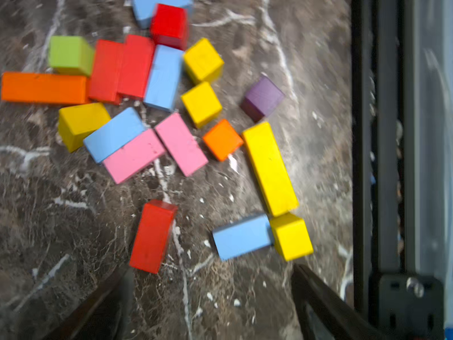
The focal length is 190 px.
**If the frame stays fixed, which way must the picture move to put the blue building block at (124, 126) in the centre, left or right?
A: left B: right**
B: right

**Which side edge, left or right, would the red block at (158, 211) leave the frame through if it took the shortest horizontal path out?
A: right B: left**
B: left

